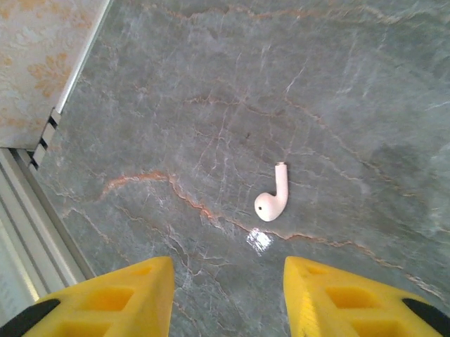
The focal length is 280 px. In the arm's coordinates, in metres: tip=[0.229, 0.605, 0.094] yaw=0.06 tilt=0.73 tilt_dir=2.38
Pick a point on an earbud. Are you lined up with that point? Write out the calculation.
Earbud: at (273, 197)
Spot straight below the gripper: (292, 235)
Gap right in the picture ≈ -0.009 m
Gap up in the picture ≈ 0.022 m
Picture right, in the arm's axes = (cos(yaw), sin(yaw)) = (cos(0.06), sin(0.06)) = (0.998, 0.060)
Picture up, in the arm's axes = (-sin(yaw), cos(yaw)) = (-0.060, 0.998)
Move = gap right × picture right + gap up × picture up = -0.009 × (0.998, 0.060) + 0.022 × (-0.060, 0.998) = (-0.010, 0.021) m
Target = tip + move = (0.229, 0.605) + (-0.010, 0.021) = (0.219, 0.626) m
Distance to move = √((-0.010)² + 0.021²) = 0.023 m
Lined up (within 0.02 m)? 0.023 ≥ 0.02, so no
